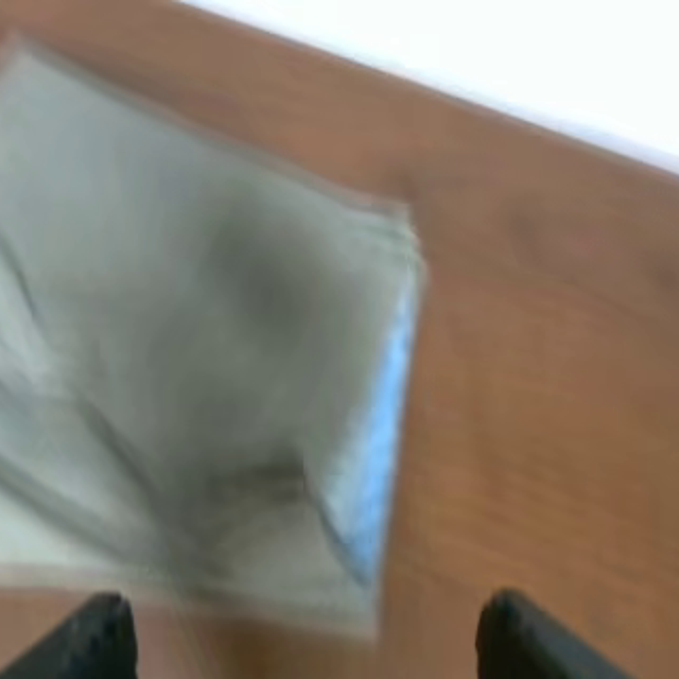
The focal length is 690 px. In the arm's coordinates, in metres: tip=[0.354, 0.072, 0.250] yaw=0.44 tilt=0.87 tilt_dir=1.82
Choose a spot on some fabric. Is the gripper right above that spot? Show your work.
Fabric: at (94, 412)
Spot straight below the gripper: (184, 652)
Error right in the picture: about -0.054 m
Error up in the picture: about 0.110 m
Picture right, in the arm's axes = (cos(yaw), sin(yaw)) = (cos(0.44), sin(0.44)) = (0.905, 0.426)
Picture up, in the arm's axes = (-sin(yaw), cos(yaw)) = (-0.426, 0.905)
Move = error right * picture right + error up * picture up = -0.054 * (0.905, 0.426) + 0.110 * (-0.426, 0.905) = (-0.096, 0.077) m
Goal = tip + move = (0.354, 0.072) + (-0.096, 0.077) = (0.258, 0.149) m
Length of the move = sqrt((-0.096)^2 + 0.077^2) = 0.123 m
Lined up (within 0.02 m)? 0.123 >= 0.02, so no
